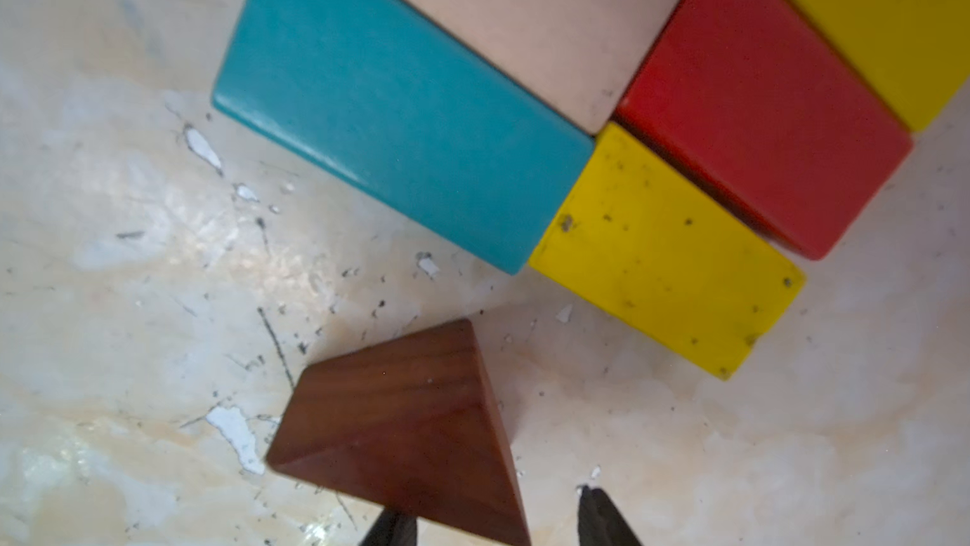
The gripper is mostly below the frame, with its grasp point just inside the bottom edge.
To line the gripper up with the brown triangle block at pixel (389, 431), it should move 2 centimetres left and 3 centimetres up.
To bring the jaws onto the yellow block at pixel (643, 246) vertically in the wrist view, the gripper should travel 5 centimetres up.
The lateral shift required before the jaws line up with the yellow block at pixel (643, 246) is 3 centimetres right.
